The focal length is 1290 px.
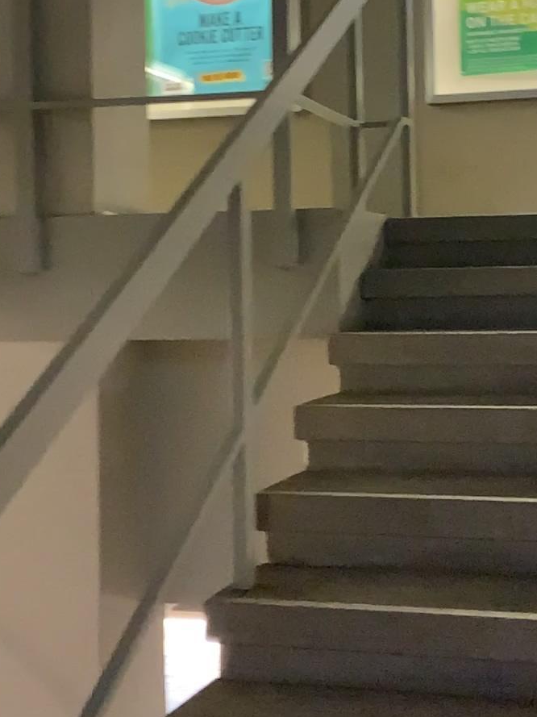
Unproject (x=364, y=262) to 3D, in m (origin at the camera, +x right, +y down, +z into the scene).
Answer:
(0.28, -0.28, 3.75)

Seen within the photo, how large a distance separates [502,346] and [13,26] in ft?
5.57

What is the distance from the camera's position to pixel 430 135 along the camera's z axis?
429 cm

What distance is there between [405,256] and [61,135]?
1.07 m

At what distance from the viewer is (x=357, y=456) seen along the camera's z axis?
3.10 metres

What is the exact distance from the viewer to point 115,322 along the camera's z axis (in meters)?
2.13

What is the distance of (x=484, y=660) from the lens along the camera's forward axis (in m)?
2.46

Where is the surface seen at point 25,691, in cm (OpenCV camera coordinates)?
(-68, 94, 385)

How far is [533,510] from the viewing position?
9.00 feet

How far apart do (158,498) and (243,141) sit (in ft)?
4.98

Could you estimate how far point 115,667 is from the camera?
3959mm

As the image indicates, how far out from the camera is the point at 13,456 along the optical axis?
185cm

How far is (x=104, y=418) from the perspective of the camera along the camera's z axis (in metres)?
3.98

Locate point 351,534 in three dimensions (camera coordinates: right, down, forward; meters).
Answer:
(0.18, 0.38, 2.83)

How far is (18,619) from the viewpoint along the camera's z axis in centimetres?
381
